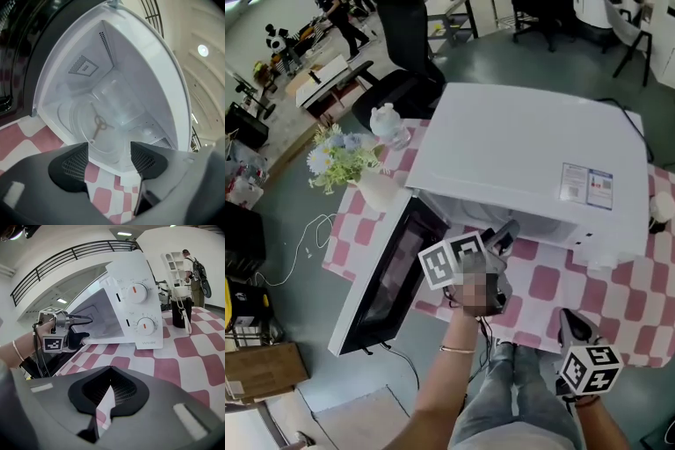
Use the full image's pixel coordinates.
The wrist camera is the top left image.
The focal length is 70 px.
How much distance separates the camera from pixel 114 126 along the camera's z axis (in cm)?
32.0

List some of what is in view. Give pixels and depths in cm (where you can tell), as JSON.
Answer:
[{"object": "roller hub", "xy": [100, 123], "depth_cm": 25.5}, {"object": "clear glass turntable plate", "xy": [104, 136]}]

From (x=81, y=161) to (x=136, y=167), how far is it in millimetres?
75

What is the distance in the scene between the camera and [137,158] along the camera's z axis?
0.07m

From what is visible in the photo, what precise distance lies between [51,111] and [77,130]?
0.247 ft

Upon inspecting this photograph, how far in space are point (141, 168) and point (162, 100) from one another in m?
0.10

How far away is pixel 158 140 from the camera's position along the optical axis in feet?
0.55

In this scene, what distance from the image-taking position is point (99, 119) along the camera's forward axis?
0.869 feet

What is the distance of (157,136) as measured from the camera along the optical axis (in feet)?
0.58

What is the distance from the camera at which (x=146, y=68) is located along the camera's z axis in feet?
0.24

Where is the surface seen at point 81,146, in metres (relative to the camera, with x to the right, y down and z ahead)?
(-0.039, 0.043, 0.073)

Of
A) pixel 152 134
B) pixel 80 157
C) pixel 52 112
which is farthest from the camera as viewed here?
pixel 152 134

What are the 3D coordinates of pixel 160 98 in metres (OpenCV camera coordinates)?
(0.078, -0.023, 0.095)

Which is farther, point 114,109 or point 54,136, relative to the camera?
point 114,109

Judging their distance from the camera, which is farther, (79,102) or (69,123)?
(79,102)

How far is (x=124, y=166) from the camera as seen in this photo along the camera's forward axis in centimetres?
17.8

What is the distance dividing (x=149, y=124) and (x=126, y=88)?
0.19 m

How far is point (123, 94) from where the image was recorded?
320mm
